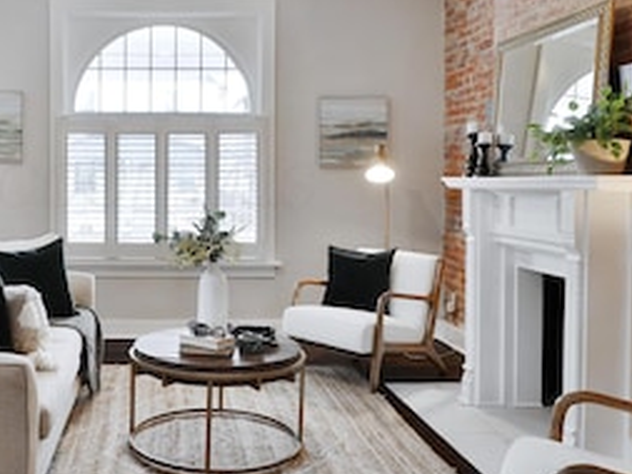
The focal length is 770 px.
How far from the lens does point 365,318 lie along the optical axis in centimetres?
493

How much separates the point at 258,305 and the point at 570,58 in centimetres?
313

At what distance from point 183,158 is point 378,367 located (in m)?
2.31

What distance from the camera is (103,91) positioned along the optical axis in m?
5.95

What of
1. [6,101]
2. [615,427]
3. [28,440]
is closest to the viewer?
[28,440]

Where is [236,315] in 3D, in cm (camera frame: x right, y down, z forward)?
(-67, 62, 622)

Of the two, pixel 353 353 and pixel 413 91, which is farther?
pixel 413 91

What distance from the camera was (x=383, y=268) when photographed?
5275mm

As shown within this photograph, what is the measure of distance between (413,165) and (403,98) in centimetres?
54

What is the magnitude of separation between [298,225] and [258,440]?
2649 millimetres

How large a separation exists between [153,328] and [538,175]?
318 cm

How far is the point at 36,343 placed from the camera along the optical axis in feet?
10.5

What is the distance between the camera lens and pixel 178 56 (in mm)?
6060

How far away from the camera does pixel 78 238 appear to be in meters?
5.92

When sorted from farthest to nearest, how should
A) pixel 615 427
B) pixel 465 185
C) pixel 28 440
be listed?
1. pixel 465 185
2. pixel 615 427
3. pixel 28 440

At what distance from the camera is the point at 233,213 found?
6.14m

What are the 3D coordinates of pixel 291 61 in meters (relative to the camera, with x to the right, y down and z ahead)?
(-0.22, -1.41, 6.16)

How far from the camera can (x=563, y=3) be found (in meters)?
4.18

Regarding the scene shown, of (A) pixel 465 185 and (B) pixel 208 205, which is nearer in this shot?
(A) pixel 465 185

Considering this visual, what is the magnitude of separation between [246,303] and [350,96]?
1.85 meters

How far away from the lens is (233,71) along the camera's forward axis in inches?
242

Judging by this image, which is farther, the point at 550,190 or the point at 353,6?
the point at 353,6

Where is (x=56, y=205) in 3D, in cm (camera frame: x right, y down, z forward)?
(-206, -24, 583)
